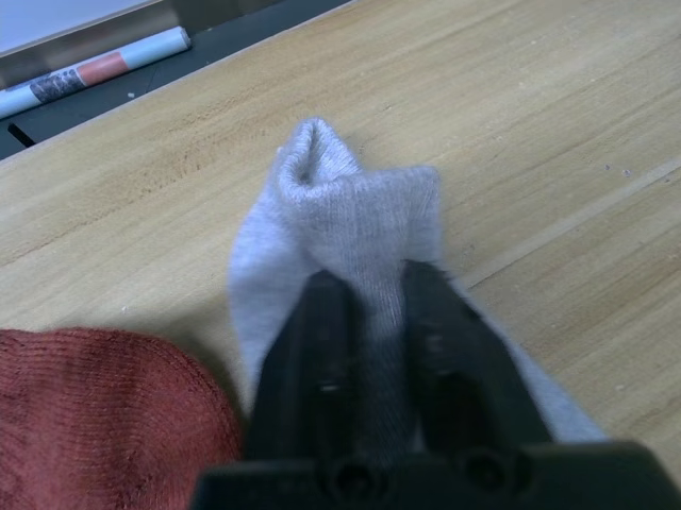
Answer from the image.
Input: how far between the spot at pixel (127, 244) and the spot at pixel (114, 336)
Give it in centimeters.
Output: 3.1 cm
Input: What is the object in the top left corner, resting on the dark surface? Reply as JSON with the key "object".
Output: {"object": "a pale, marker-like tube with a reddish band"}
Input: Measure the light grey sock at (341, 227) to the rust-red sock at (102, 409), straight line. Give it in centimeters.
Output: 6.9 cm
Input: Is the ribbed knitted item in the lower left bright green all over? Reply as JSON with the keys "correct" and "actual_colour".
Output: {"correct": false, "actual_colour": "rust red"}
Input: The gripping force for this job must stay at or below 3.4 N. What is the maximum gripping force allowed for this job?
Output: 3.4 N
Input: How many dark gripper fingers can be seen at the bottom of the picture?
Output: Two dark gripper fingers can be seen.
